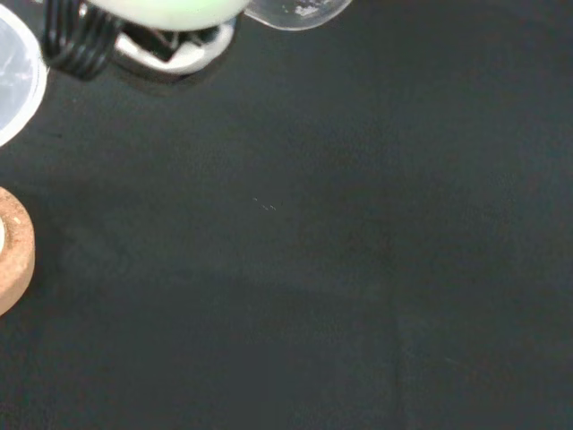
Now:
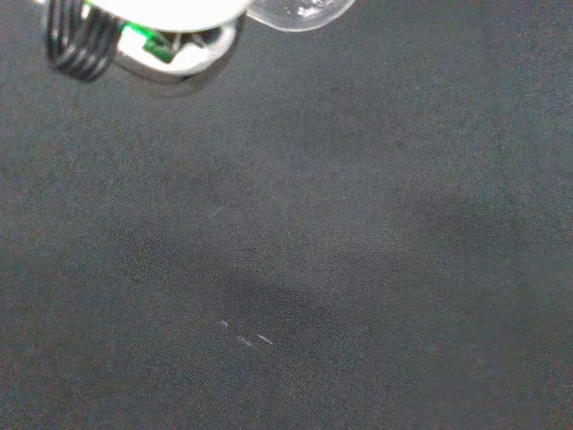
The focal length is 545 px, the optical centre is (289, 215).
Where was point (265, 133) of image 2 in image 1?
[272, 115]
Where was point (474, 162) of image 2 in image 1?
[370, 141]
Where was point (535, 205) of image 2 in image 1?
[397, 163]
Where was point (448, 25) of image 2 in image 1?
[361, 73]
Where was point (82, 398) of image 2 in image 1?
[200, 216]
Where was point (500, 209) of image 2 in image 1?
[381, 163]
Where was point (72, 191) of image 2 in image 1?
[185, 131]
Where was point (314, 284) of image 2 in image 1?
[296, 184]
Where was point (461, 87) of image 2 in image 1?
[366, 104]
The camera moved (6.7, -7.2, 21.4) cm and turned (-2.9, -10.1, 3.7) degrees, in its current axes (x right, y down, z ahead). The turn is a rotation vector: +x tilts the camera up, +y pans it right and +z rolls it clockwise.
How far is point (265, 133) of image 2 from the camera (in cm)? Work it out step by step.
Match in image 1: (272, 115)
Lens distortion: small
Corrected for the turn = (272, 115) rotated by (2.9, 10.1, -3.7) degrees = (361, 83)
Parallax in x = 361 - 265 = 96 px
Pixels from centre = 361 - 289 = 72 px
Depth = (focal length * move right - pixels from centre * move ahead) / parallax = (545 * 6.7 - 72 * 21.4) / 96 = (3651.5 - 1540.8) / 96 = 2110.7 / 96 = 22.0 cm
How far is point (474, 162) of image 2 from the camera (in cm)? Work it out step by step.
Match in image 1: (370, 141)
Lens distortion: small
Corrected for the turn = (370, 141) rotated by (2.9, 10.1, -3.7) degrees = (467, 100)
Parallax in y = 100 - 162 = -62 px
Pixels from centre = 100 - 215 = -115 px
Depth = (focal length * move down - pixels from centre * move ahead) / parallax = (545 * (-7.2) - (-115) * 21.4) / (-62) = (-3924 - (-2461)) / (-62) = -1463 / (-62) = 23.6 cm
